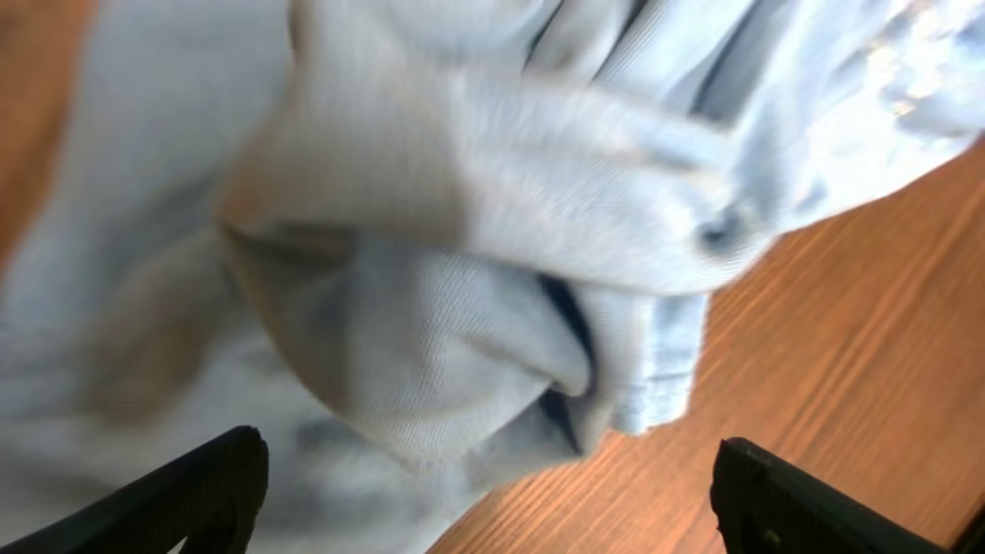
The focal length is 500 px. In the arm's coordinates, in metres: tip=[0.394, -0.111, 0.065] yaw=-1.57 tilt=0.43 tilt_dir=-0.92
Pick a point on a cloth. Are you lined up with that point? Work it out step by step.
Cloth: at (411, 206)
Where the gripper would land: (468, 422)
Error right in the image: about -0.012 m
Error up in the image: about 0.047 m
Image right, in the arm's axes = (cos(yaw), sin(yaw)) = (cos(-1.57), sin(-1.57)) = (0.001, -1.000)
Image up, in the arm's axes = (-sin(yaw), cos(yaw)) = (1.000, 0.001)
Move = error right * image right + error up * image up = -0.012 * (0.001, -1.000) + 0.047 * (1.000, 0.001) = (0.047, 0.012) m
Target = tip + move = (0.394, -0.111) + (0.047, 0.012) = (0.441, -0.099) m
Distance to move = sqrt(0.047^2 + 0.012^2) = 0.049 m
Lined up (within 0.02 m)? 0.049 >= 0.02, so no
